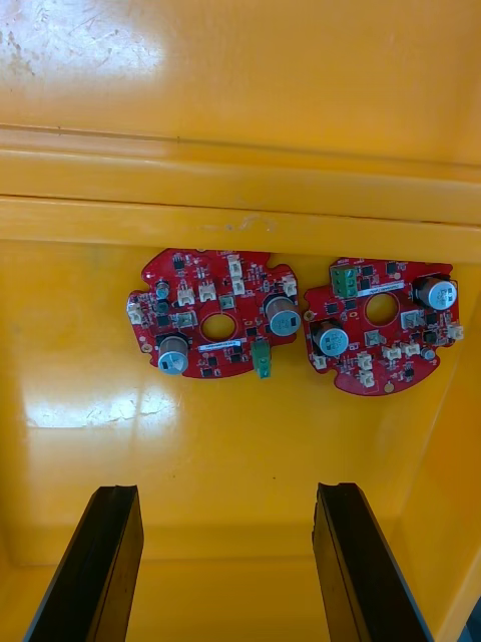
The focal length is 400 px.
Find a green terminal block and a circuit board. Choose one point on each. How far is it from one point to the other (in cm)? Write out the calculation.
Green terminal block: pixel (261, 353), depth ≈ 22.2 cm
Circuit board: pixel (180, 293), depth ≈ 20.2 cm
Difference in the image plane ≈ 5.4 cm
Depth difference = 22.2 - 20.2 = 2.0 cm
Straight-line distance = √(difference in the image plane² + depth difference²) = √(5.4² + 2.0²) = 5.8 cm
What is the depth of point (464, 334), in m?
0.24
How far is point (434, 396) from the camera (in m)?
0.26
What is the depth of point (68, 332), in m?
0.22
